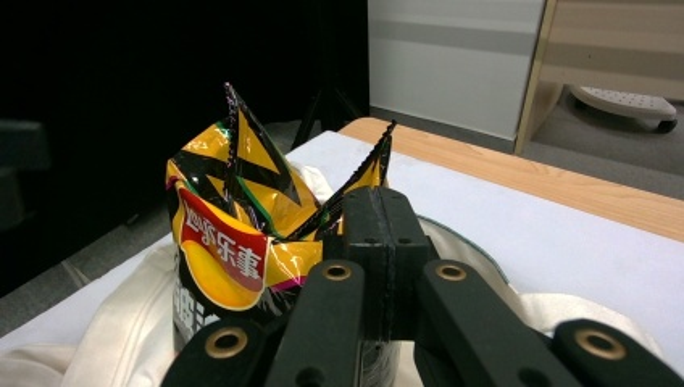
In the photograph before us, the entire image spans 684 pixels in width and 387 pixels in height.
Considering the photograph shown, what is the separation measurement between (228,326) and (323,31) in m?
1.429

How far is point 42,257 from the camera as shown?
1.104 meters

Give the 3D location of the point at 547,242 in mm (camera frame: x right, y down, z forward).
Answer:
(189, 45, 319)

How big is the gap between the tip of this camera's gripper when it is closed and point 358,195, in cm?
0.7

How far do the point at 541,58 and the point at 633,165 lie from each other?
55.3 cm

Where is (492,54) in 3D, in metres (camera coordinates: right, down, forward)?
(0.557, -0.513, 1.282)

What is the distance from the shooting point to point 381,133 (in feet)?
1.761

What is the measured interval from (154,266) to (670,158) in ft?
5.728

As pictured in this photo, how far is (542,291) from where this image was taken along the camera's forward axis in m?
0.280

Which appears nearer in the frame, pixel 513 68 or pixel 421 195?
pixel 421 195

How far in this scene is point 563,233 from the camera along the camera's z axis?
32.6 cm

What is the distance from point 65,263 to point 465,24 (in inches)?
65.28

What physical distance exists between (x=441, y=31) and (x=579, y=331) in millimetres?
1493

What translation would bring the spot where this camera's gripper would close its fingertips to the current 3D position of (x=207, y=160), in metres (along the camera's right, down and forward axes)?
(-0.070, -0.022, 0.047)

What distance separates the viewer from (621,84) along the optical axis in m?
1.120

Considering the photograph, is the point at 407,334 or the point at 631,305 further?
the point at 631,305

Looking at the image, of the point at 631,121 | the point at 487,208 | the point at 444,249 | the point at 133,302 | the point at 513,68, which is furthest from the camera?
the point at 631,121

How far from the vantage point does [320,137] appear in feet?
1.700

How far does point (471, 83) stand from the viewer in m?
1.393

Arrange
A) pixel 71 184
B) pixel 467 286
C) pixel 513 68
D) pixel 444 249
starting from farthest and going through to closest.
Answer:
pixel 513 68 → pixel 71 184 → pixel 444 249 → pixel 467 286

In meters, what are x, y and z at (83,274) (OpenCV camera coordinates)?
(-0.860, 0.272, 1.159)

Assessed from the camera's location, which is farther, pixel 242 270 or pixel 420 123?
pixel 420 123

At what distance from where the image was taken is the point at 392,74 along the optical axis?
62.57 inches

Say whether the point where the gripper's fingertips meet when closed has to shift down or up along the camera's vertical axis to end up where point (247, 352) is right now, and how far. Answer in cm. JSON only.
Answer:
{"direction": "down", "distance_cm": 1.8}

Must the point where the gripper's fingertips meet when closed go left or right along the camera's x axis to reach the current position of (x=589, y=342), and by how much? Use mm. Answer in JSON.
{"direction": "right", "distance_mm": 30}

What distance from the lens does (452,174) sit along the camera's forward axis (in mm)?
415
